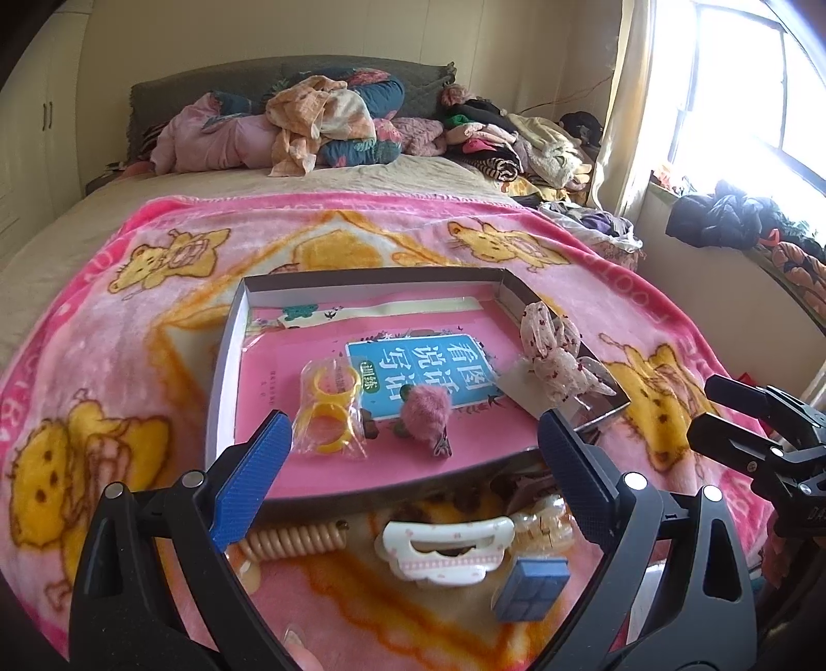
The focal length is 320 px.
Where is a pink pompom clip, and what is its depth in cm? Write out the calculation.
Location: (426, 408)
Edge pixels: (400, 420), (448, 421)
Size in pixels = √((448 − 400)² + (421 − 420)²) = 48 px
Real size ≈ 3.1 cm
Distance = focal length × real size / size in pixels = 320 × 3.1 / 48 = 20.7 cm
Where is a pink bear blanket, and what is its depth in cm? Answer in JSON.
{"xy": [155, 289], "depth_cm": 30.7}
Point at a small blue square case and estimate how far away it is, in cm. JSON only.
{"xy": [531, 588], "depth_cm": 11.2}
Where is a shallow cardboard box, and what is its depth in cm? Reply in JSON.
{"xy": [221, 372], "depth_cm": 19.2}
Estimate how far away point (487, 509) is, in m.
0.176
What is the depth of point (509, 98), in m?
1.872
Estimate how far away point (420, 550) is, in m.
0.134
